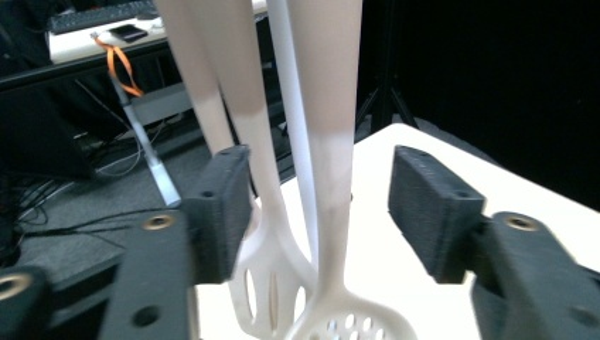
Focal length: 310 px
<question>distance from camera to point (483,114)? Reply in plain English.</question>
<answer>I'd say 4.2 ft.</answer>
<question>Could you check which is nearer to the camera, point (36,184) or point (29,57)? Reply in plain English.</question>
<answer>Point (29,57), I think.</answer>
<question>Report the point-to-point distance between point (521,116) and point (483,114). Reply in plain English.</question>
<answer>Close to 0.5 ft.</answer>
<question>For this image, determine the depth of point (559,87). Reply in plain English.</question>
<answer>Maybe 3.3 ft.</answer>
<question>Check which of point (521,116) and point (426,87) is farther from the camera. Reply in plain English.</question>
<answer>That's point (426,87).</answer>
